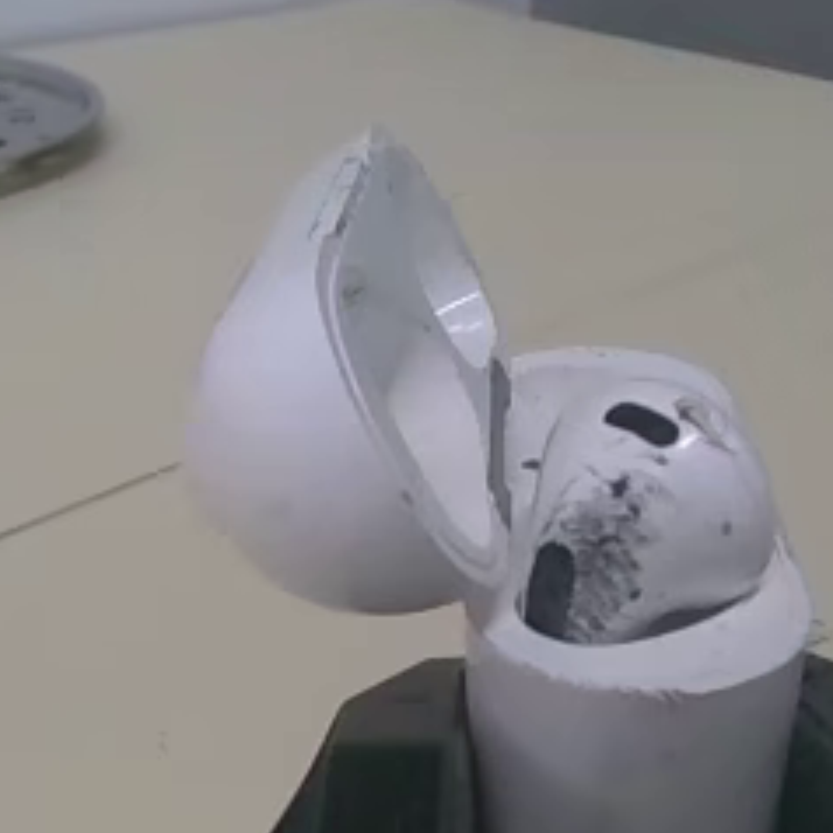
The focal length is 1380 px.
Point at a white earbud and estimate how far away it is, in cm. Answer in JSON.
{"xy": [652, 530], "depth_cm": 7.4}
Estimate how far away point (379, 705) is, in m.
0.081
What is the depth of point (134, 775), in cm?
18.5
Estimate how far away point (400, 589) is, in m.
0.074
